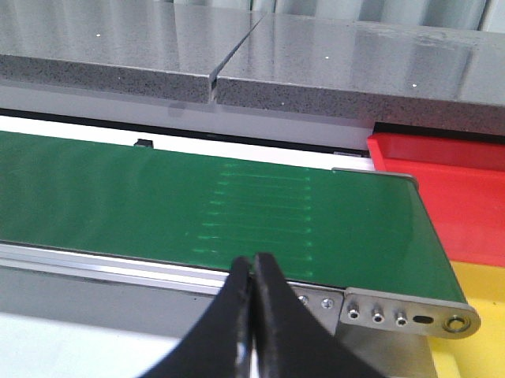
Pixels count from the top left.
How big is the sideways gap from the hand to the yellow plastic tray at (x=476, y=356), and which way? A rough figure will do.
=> right 6 in
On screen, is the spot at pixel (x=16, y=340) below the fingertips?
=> yes
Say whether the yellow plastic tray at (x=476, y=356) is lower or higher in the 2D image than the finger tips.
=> lower
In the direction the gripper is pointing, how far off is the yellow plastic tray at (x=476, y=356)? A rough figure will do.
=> approx. 5 in
